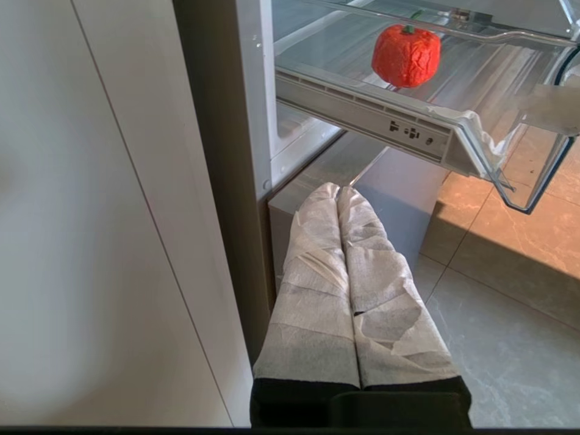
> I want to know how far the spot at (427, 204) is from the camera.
94.5 cm
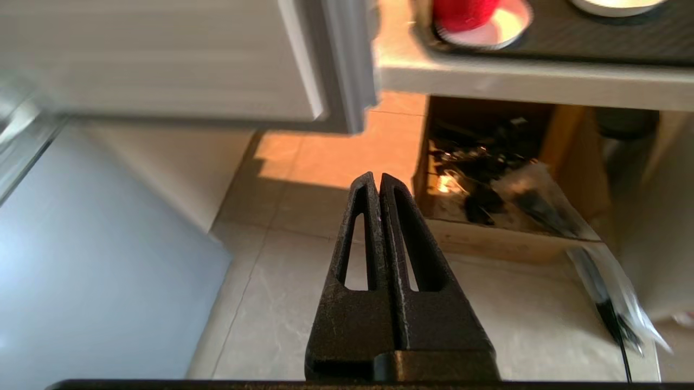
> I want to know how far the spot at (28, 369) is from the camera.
61.6 cm
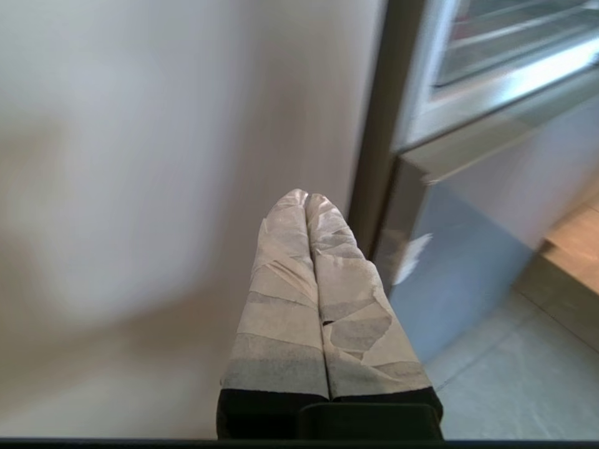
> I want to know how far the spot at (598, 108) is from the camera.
69.3 cm
